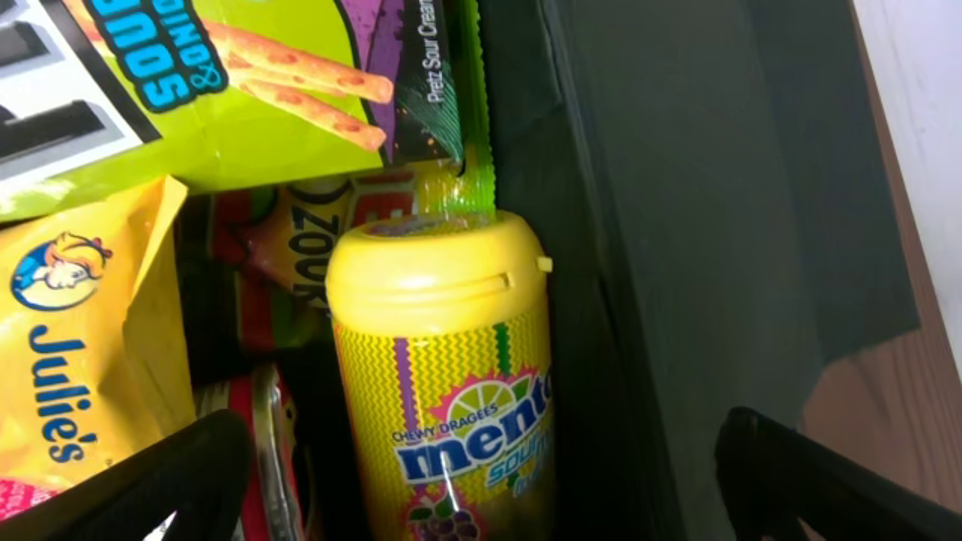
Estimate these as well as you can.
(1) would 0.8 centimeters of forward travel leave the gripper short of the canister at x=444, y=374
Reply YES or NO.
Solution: YES
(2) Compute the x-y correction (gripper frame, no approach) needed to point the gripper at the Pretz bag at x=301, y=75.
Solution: left: 3.5 centimeters, then up: 6.6 centimeters
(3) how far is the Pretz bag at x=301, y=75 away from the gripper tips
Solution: 8.1 centimeters
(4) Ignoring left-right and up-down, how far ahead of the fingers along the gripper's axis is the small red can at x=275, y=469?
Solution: 0.5 centimeters
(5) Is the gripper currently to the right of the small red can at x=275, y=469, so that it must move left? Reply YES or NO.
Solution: YES
